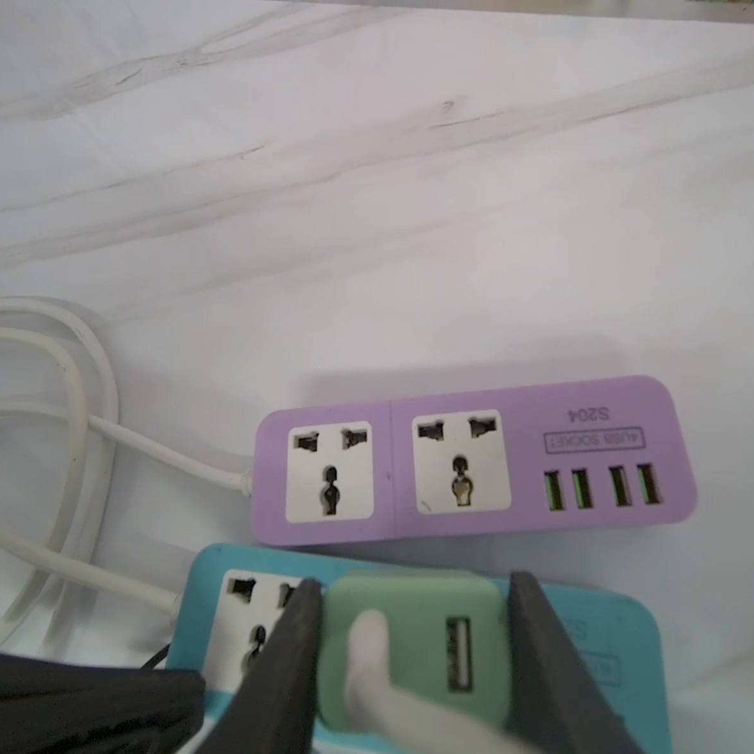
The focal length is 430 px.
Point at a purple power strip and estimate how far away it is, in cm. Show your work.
Location: (566, 455)
Endpoints: (254, 473), (685, 448)
Size in the image = √((685 - 254)² + (473 - 448)²) = 432 px
Actual size ≈ 15.5 cm
Depth = focal length · actual size / size in the image = 430 · 15.5 / 432 = 15.4 cm
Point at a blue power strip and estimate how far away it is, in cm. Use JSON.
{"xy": [608, 623], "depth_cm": 13.1}
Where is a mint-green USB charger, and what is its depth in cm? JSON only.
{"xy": [425, 601], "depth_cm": 8.9}
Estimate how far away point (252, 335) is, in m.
0.220
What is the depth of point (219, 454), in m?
0.201
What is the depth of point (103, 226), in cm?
26.2
